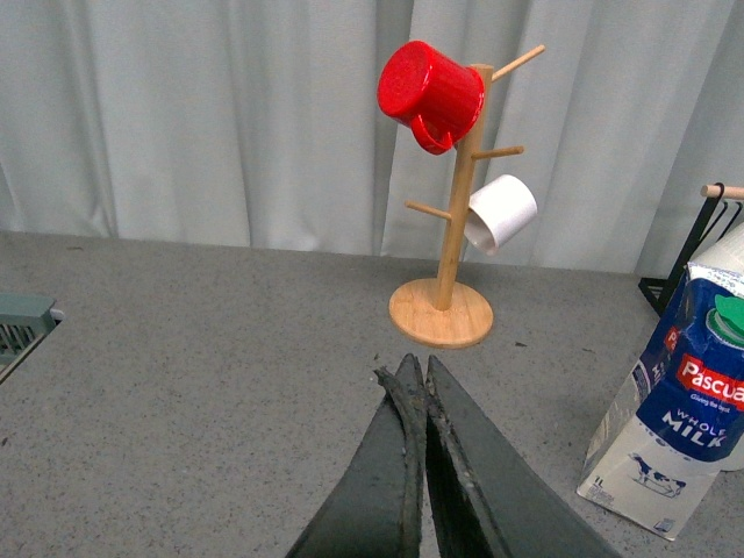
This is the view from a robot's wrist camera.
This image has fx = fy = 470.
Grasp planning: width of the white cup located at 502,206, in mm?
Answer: 60 mm wide.
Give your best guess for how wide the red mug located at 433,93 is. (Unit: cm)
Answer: Just about 9.3 cm.
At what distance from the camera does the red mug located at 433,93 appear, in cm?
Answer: It's roughly 38.1 cm from the lens.
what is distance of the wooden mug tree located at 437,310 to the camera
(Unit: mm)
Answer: The camera is 576 mm from the wooden mug tree located at 437,310.
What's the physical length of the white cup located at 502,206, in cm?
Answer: It's 9.1 cm long.
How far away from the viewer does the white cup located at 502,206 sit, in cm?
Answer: The camera is 50.2 cm from the white cup located at 502,206.
